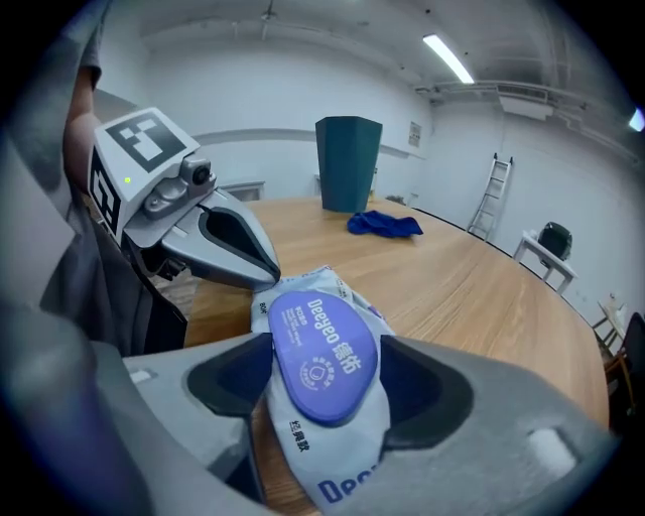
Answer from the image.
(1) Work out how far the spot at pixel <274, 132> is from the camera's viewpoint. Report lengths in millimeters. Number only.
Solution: 1784
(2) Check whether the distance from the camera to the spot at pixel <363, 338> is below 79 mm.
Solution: No.
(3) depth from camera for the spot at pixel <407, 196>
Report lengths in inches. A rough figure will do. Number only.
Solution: 135
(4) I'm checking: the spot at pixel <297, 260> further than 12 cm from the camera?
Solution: Yes.
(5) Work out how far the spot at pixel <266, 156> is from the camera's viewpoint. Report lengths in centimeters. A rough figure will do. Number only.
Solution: 194
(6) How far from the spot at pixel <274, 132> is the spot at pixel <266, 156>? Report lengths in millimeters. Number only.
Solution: 384
